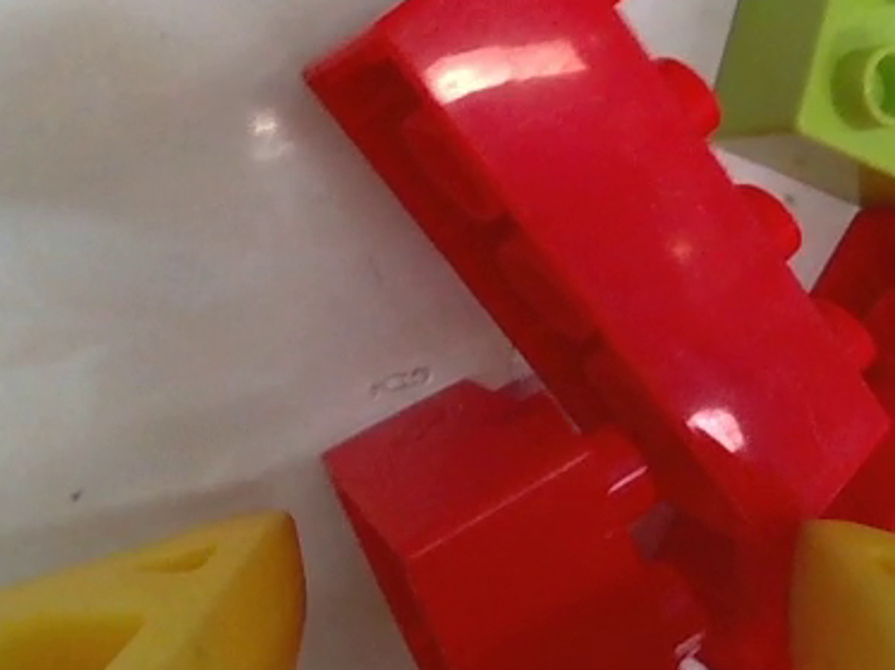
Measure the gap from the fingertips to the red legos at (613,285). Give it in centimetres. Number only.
3.1
